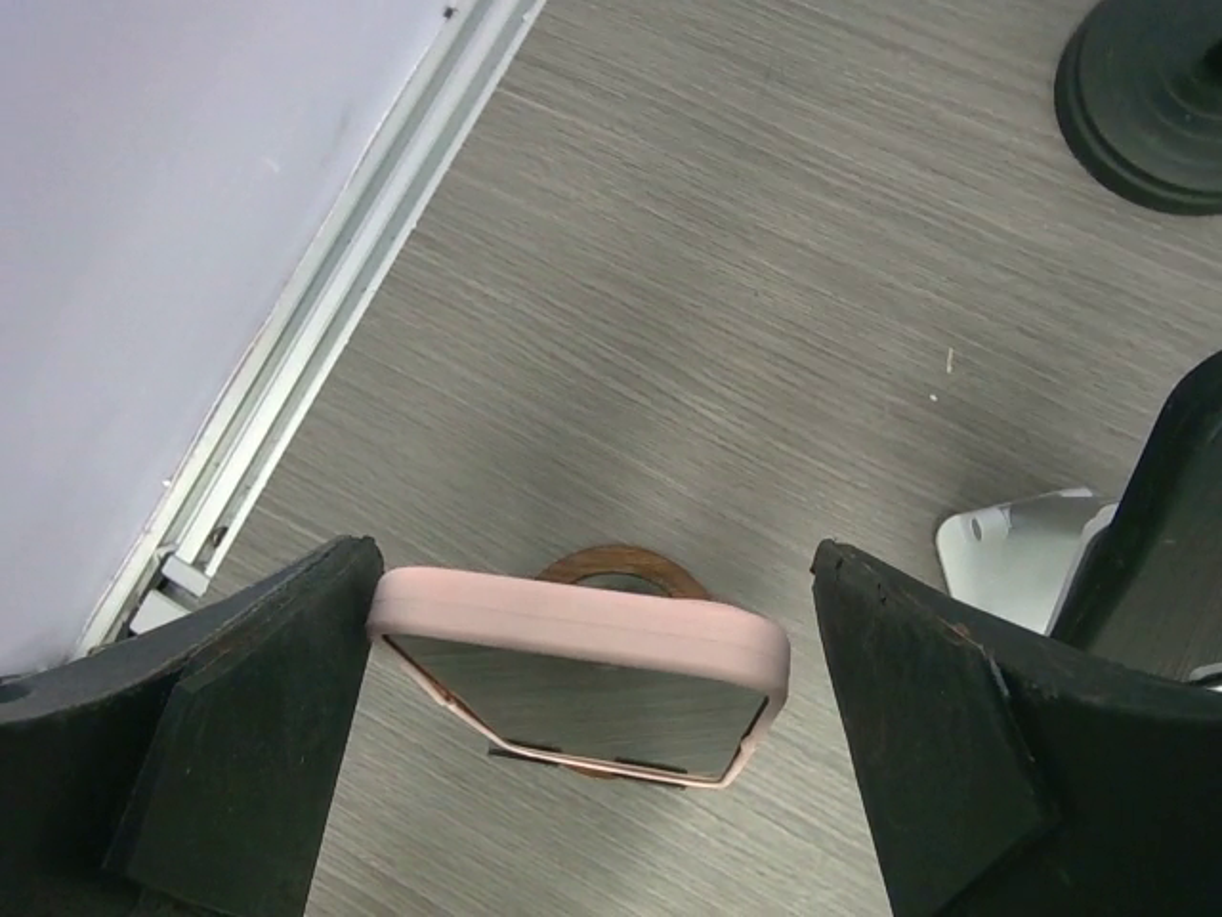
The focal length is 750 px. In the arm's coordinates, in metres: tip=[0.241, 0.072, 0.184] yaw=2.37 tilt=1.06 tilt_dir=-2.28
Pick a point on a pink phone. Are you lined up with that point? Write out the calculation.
Pink phone: at (600, 682)
Going straight down, the gripper lands at: (637, 578)
Gap right in the image ~ 0.002 m
Gap up in the image ~ -0.023 m
Image right, in the arm's axes = (cos(yaw), sin(yaw)) = (cos(2.37), sin(2.37)) = (-0.717, 0.697)
Image up, in the arm's axes = (-sin(yaw), cos(yaw)) = (-0.697, -0.717)
Move = gap right * image right + gap up * image up = 0.002 * (-0.717, 0.697) + (-0.023) * (-0.697, -0.717) = (0.015, 0.018) m
New position = tip + move = (0.241, 0.072) + (0.015, 0.018) = (0.256, 0.090) m
Length of the move = sqrt(0.015**2 + 0.018**2) = 0.023 m
Lined up (within 0.02 m)? 0.023 >= 0.02, so no
